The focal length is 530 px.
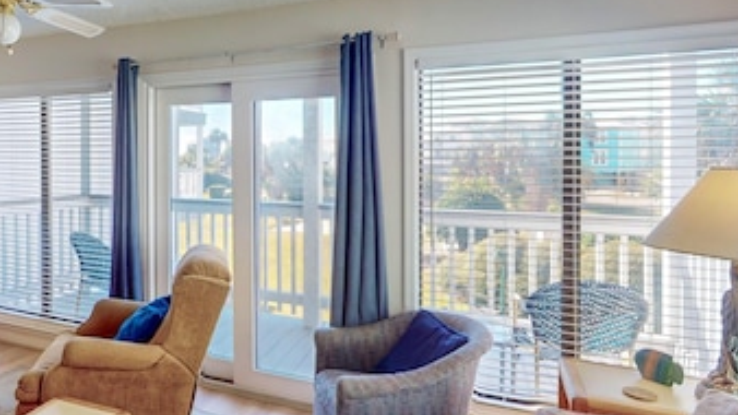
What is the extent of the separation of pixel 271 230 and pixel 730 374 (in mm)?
2158

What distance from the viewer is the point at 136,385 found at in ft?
7.77

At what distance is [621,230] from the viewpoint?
2.89m

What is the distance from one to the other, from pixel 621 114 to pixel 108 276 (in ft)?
10.7

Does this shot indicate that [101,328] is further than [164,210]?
No

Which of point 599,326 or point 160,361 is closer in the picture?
point 160,361

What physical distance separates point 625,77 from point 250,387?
2677 mm

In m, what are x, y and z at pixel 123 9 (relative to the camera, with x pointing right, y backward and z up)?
(-1.53, -2.95, 1.23)

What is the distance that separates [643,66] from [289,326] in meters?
2.34

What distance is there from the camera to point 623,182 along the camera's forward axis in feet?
9.37

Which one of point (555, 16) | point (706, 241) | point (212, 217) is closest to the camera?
point (706, 241)

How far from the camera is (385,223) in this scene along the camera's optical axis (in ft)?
10.1

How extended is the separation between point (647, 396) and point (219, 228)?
2.32 metres

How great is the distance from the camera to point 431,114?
119 inches

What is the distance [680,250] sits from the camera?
81.5 inches

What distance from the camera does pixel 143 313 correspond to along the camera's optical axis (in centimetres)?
261

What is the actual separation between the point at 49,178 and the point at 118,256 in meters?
1.02

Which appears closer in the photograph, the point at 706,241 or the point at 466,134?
the point at 706,241

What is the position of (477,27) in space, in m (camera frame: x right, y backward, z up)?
(0.52, -2.88, 0.94)

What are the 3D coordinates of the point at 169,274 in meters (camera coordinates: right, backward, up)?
(-1.39, -3.49, -0.47)

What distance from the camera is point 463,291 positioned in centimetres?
310

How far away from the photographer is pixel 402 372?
2.62 metres

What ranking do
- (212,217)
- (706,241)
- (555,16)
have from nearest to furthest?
1. (706,241)
2. (555,16)
3. (212,217)
